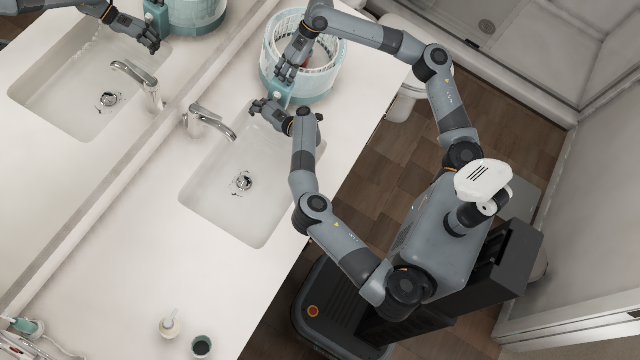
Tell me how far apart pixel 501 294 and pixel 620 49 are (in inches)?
99.09

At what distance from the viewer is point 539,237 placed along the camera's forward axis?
1.297 m

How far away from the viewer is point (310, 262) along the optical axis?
253.0 centimetres

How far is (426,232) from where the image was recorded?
1.270 metres

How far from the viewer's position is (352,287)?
2.269 metres

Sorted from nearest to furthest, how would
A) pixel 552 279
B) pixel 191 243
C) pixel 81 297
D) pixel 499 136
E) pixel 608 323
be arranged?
1. pixel 81 297
2. pixel 191 243
3. pixel 608 323
4. pixel 552 279
5. pixel 499 136

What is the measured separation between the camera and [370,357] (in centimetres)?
217.2

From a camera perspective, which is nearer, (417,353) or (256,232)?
(256,232)

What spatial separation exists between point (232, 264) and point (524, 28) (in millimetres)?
2725

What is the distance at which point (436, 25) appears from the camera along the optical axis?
124.16 inches

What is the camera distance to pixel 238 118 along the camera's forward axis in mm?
1786

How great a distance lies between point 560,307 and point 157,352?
1.601 metres

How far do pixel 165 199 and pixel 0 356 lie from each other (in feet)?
2.179

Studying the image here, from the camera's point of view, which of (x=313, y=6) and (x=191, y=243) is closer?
(x=313, y=6)

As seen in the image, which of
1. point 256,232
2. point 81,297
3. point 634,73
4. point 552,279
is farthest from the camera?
point 634,73

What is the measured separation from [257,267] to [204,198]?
349 mm

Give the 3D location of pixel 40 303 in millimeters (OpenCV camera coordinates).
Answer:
(-742, 328, 1393)

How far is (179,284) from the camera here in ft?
4.883

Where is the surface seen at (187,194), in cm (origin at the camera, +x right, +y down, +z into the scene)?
(-43.0, 4.7, 170.4)

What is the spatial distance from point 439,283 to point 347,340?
3.345 ft

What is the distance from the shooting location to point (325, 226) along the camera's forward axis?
127.8 cm

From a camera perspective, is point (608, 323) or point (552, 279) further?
point (552, 279)

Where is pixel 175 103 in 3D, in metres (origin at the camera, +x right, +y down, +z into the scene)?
(-0.438, -0.232, 1.590)
